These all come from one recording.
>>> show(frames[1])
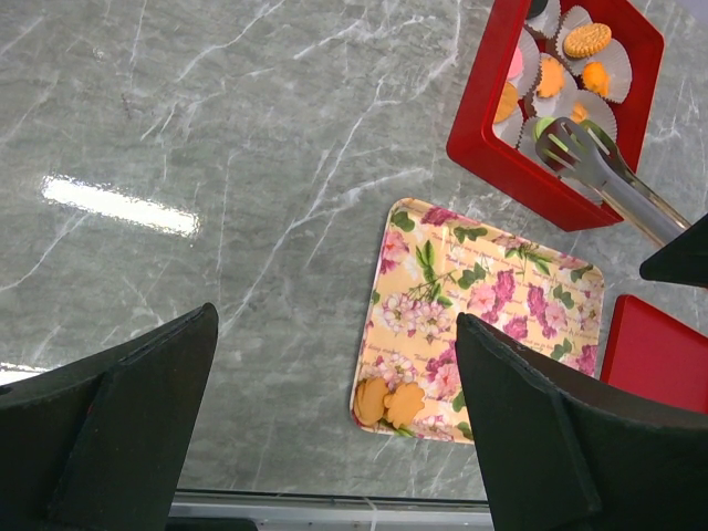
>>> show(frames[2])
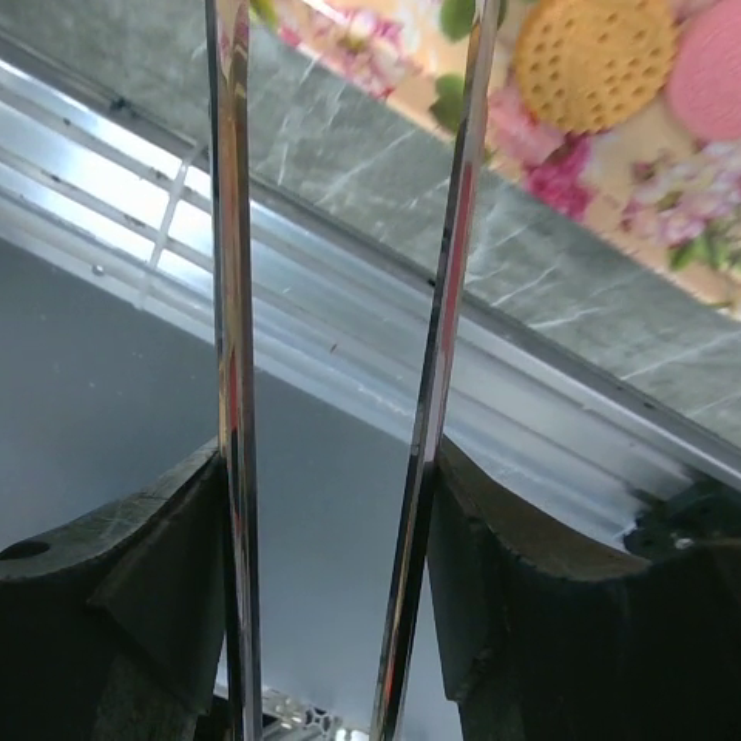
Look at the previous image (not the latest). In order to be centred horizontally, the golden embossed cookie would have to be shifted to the left.
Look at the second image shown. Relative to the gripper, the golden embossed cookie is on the right.
